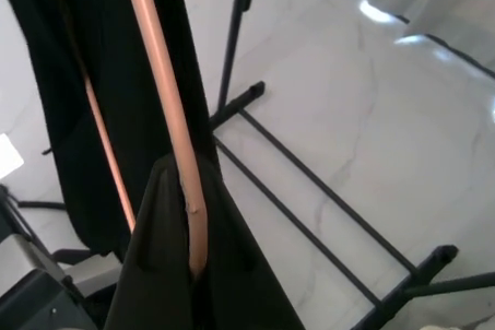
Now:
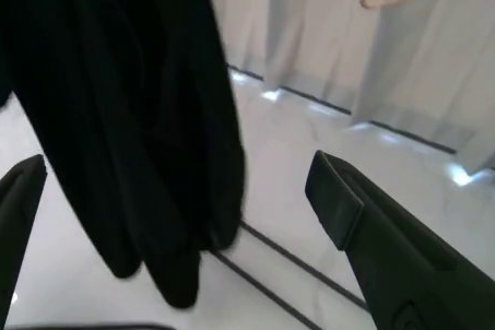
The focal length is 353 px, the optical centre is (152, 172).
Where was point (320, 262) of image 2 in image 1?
[332, 177]
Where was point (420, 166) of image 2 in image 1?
[463, 94]
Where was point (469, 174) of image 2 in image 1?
out of view
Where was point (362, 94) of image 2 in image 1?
[430, 0]
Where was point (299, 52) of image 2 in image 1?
out of view
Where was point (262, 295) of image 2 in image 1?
[268, 201]
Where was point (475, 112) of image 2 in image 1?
out of view
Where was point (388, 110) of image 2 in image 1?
[453, 25]
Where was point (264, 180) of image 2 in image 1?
[294, 86]
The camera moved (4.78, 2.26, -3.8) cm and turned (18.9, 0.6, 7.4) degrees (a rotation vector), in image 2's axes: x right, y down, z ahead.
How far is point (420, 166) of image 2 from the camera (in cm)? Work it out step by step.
In image 1: (463, 94)
Lens distortion: too large to triangulate
Estimated depth ≈ 123.6 cm
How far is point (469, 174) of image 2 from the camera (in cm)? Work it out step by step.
In image 1: out of view, so can't triangulate
Estimated depth ≈ 116.3 cm
